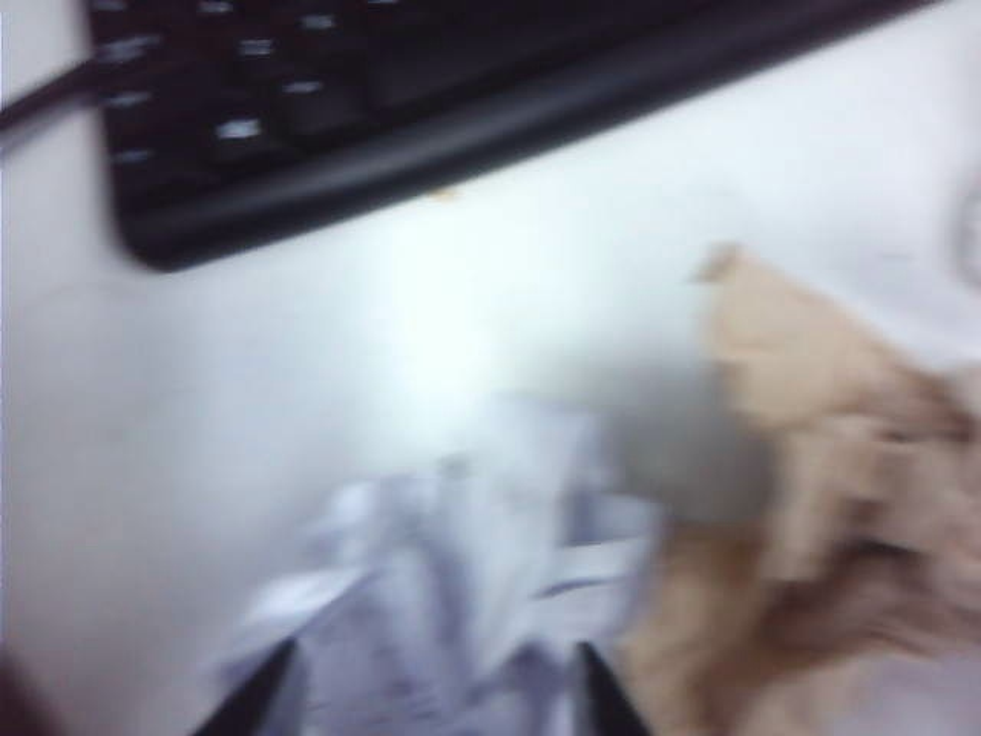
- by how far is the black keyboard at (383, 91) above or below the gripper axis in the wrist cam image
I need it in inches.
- 2.2 inches up.
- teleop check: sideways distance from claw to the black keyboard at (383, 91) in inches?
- Close to 0.9 inches to the left.
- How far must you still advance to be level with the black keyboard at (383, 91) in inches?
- The black keyboard at (383, 91) is 5.0 inches ahead.
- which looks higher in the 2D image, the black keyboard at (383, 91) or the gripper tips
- The black keyboard at (383, 91) is higher in the 2D image.
